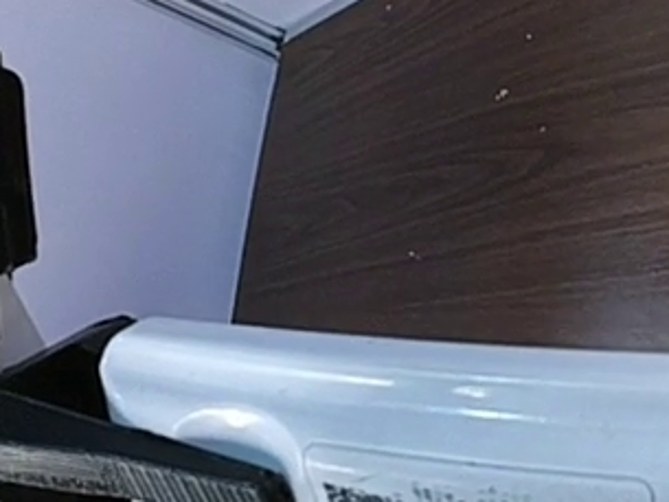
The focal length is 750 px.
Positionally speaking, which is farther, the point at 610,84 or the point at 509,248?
the point at 509,248

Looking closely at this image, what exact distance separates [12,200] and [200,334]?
0.217 feet

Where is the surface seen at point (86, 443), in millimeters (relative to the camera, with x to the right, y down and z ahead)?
(-48, 37, 136)

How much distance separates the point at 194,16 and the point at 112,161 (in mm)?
208

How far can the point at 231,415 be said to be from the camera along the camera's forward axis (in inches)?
5.07

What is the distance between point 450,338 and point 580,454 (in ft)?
1.398

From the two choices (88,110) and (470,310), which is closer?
(470,310)

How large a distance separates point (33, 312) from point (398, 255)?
38.6 centimetres

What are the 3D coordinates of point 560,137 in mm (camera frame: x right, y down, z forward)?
(152, -77, 482)

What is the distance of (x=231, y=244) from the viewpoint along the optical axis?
86.8cm

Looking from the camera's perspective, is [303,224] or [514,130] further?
[303,224]

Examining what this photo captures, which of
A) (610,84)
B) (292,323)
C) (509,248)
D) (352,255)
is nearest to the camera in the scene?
(610,84)

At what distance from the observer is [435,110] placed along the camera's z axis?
600 mm

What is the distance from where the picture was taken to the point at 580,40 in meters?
0.488

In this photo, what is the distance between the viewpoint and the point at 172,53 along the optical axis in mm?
851

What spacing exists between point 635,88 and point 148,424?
0.400 metres

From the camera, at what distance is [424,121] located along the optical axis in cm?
60.6

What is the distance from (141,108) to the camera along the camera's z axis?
0.821m

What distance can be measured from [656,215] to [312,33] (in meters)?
0.514

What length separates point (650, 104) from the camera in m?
0.427

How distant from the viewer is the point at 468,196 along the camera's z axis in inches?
21.29

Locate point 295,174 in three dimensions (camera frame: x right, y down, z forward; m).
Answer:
(-0.041, -0.078, 0.760)

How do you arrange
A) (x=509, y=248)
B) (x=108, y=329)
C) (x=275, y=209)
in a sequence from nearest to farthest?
(x=108, y=329)
(x=509, y=248)
(x=275, y=209)
